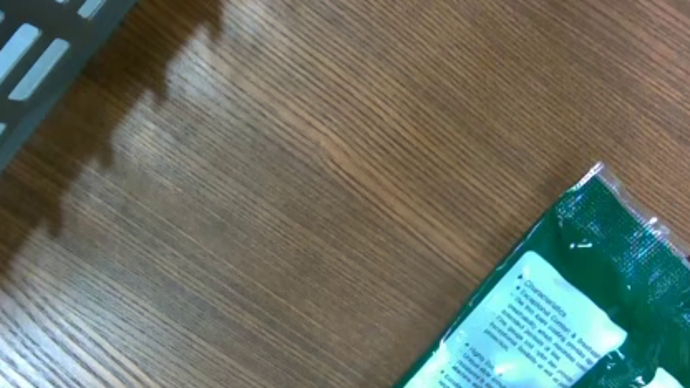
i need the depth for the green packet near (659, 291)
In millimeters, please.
Approx. 230 millimeters.
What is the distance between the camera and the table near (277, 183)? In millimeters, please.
Approx. 233 millimeters.
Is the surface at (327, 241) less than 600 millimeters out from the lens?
Yes.
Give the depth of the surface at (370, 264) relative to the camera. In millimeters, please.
Approx. 234 millimeters.
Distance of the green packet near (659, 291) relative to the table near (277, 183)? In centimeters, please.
Approx. 16.7 centimeters.
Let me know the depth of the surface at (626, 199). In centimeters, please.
Approx. 23.7 centimeters.
